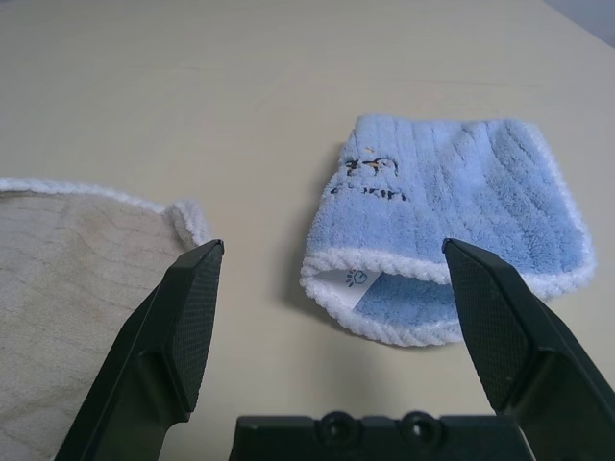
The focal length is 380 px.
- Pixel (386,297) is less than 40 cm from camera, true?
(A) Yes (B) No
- (A)
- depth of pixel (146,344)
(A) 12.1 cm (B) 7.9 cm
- (B)
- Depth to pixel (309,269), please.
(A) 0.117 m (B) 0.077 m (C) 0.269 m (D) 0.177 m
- (D)
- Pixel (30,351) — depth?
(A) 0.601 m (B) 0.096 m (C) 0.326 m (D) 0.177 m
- (D)
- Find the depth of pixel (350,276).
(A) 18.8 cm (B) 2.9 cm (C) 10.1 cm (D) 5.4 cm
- (A)
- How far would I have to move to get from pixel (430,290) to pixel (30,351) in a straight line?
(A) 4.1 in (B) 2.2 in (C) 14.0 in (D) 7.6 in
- (D)
